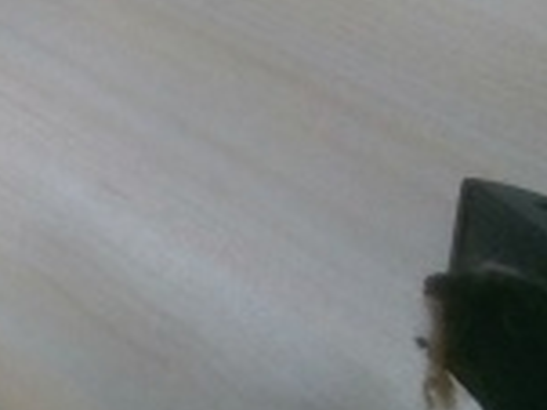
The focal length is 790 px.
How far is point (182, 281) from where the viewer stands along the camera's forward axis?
0.474 ft

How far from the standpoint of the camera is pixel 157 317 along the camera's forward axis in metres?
0.141

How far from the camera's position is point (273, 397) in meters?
0.138

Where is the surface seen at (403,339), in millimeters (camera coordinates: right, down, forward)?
(21, 23, 144)

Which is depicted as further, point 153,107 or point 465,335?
point 153,107

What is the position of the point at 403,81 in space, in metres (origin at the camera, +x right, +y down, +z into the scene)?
(0.025, -0.025, 0.166)

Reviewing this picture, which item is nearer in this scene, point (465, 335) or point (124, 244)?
point (465, 335)

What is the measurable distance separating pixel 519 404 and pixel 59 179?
9.4 centimetres

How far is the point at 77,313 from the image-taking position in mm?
140

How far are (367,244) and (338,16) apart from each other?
0.051m

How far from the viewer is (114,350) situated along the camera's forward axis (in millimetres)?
138

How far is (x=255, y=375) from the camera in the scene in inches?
5.48

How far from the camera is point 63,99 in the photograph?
0.158m

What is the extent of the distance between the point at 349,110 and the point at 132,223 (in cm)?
4.9

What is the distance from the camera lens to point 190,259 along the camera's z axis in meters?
0.146

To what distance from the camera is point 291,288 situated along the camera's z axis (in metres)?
0.146

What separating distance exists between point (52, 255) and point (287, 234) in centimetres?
4.4

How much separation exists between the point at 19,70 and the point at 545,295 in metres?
0.115

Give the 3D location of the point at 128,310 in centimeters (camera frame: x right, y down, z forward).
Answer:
(-2.6, 1.9, 14.2)

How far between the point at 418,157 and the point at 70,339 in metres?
0.074
